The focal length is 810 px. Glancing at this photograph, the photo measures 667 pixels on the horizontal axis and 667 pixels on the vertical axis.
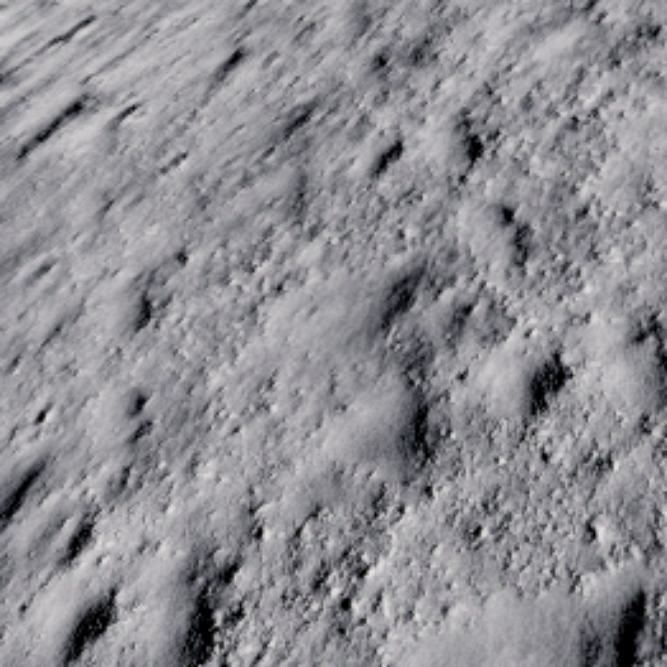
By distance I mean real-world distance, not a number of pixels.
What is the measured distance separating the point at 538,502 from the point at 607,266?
2504 mm

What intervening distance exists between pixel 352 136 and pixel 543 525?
6.18 meters

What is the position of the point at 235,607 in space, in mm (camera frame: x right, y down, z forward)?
(-705, 2097, 6325)

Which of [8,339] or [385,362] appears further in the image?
[8,339]

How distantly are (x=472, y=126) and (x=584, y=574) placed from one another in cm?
587

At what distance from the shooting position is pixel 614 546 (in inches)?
210

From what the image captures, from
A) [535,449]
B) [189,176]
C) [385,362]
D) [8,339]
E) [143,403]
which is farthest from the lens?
[189,176]

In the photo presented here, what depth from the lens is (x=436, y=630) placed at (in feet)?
18.0

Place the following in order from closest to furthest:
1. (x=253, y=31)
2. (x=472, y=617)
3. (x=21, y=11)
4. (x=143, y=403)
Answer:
(x=472, y=617) → (x=143, y=403) → (x=253, y=31) → (x=21, y=11)

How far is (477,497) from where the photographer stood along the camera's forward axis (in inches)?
239

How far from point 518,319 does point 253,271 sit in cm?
328

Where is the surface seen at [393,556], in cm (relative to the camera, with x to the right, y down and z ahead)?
(47, 168, 604)

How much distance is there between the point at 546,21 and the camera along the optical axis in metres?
10.5

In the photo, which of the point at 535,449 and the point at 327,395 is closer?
the point at 535,449

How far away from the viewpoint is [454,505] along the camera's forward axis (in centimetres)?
612

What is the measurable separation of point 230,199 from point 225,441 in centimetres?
385

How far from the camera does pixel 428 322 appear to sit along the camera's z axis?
24.9 feet

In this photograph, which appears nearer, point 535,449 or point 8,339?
point 535,449

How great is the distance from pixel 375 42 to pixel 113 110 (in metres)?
4.32

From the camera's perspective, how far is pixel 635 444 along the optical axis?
5809 mm

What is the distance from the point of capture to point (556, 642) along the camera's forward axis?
5040 millimetres

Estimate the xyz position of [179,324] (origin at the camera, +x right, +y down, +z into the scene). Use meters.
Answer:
(-1.56, -0.07, 9.06)

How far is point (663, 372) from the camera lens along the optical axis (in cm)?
614
